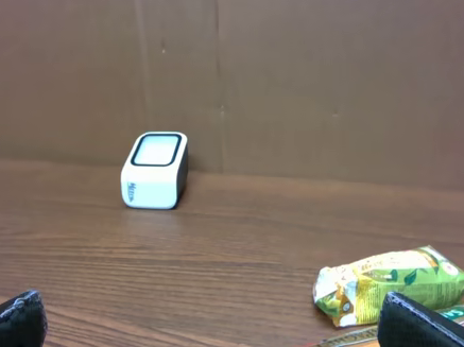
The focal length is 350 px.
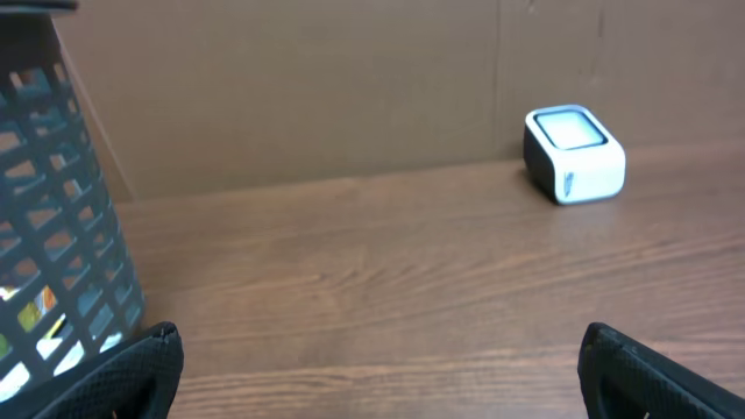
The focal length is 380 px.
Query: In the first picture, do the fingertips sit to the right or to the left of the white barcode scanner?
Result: right
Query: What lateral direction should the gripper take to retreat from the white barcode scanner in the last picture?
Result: left
